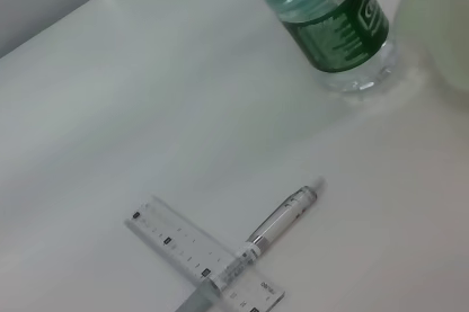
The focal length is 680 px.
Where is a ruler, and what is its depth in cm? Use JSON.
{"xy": [249, 294], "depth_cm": 38.1}
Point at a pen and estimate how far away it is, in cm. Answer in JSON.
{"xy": [200, 302], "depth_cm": 39.5}
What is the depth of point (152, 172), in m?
0.517
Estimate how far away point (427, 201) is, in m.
0.382
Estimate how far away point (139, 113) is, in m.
0.588
